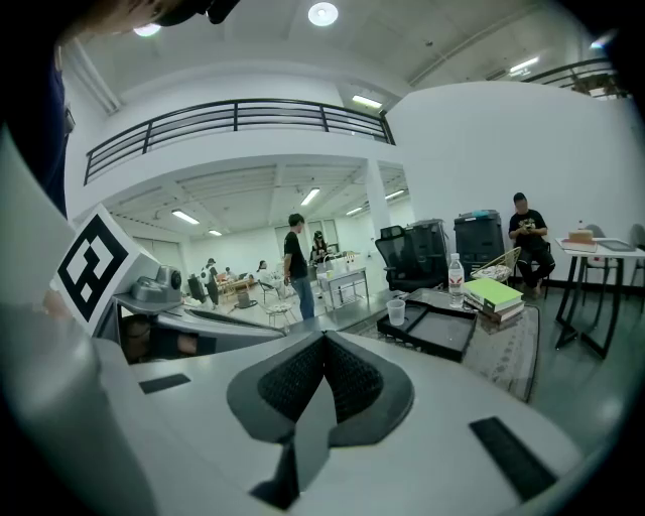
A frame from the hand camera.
[request] How far into the scene is the surface at <392, 126>, counting from the camera, in centimetres?
[reply] About 293cm from the camera.
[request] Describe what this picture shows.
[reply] A wide-angle view past a gripper shows a bright, white-walled room with a table holding a few items, some people and furniture, and a railed balcony above.
[request] Relative to the camera, is the surface at <441, 200> farther off than the cup at <396, 312>?
[reply] yes
[request] Checking: how far is the surface at <274, 201> from my camera right now, in centimetres?
[reply] The camera is 434cm from the surface at <274, 201>.
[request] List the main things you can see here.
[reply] Gripper, tray, bottle, cup, books, chairs, tables, people, railing
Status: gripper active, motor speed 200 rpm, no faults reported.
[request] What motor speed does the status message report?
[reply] 200 rpm
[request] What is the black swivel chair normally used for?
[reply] Sitting on
